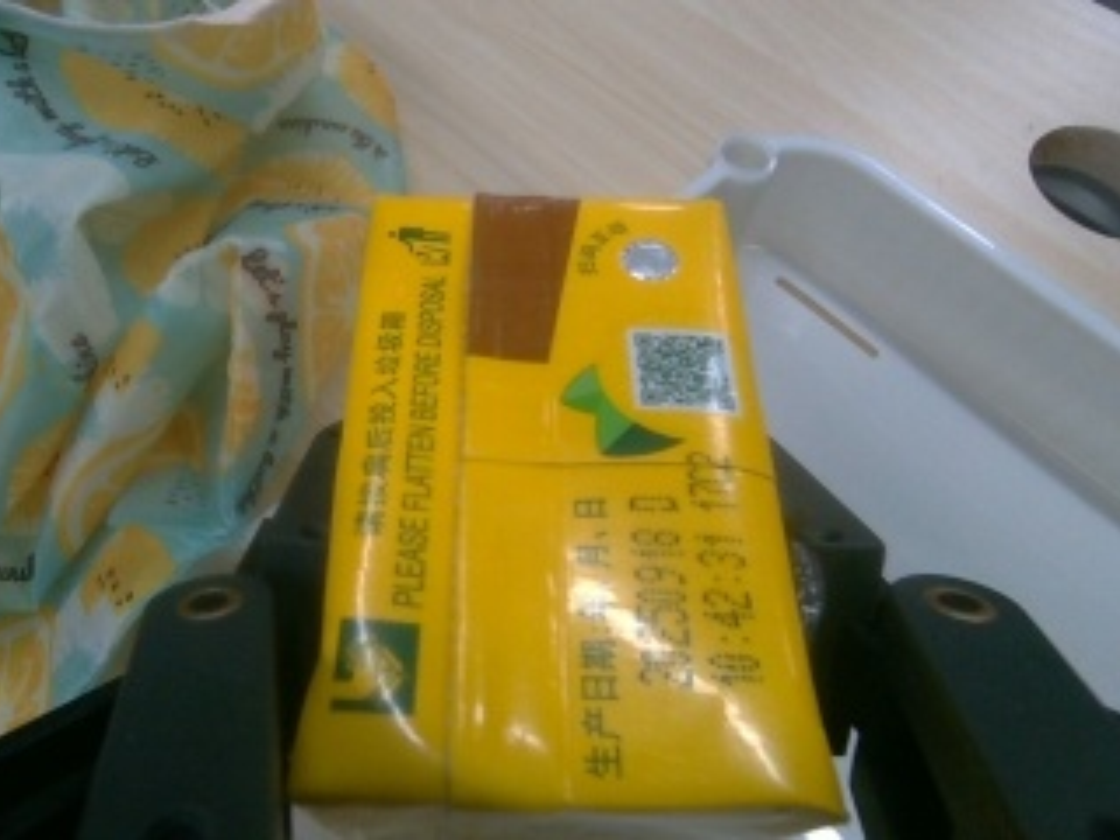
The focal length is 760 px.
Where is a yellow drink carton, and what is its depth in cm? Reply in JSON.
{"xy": [561, 687], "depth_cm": 6.6}
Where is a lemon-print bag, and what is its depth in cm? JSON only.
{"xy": [50, 187], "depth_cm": 14.7}
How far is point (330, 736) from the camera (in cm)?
6.6
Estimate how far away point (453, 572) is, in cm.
7.2
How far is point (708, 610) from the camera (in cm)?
6.9
